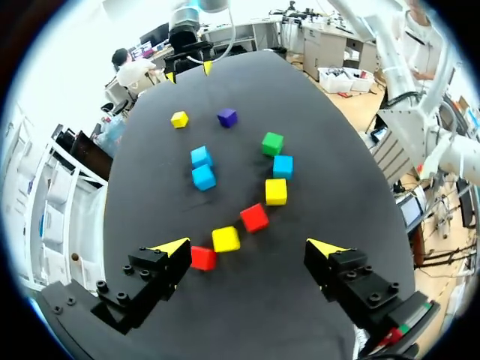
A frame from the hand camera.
The distance from the camera to the blue cube at column 282, row 161 is 9.8 inches.
The yellow cube at column 275, row 187 is approximately 1.2 inches in width.
Of the red cube at column 253, row 217 and the green cube at column 272, row 144, the one farther from the camera is the green cube.
The green cube at column 272, row 144 has a width of 1.4 inches.
From the image, the width of the red cube at column 253, row 217 is estimated at 1.3 inches.
